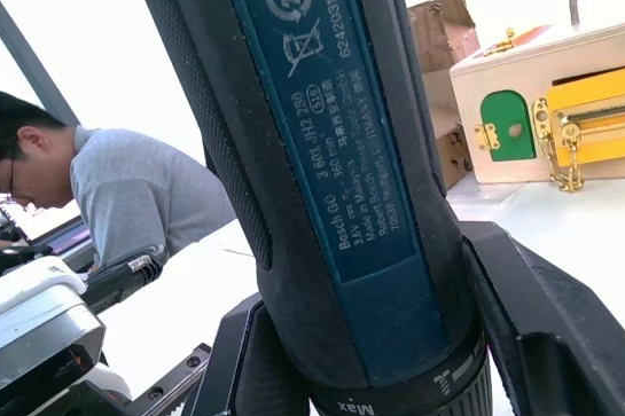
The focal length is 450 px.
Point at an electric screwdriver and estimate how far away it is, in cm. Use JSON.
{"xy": [299, 78], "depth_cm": 5.7}
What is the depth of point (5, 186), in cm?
92.1
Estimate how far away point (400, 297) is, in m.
0.068
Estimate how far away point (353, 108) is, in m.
0.058
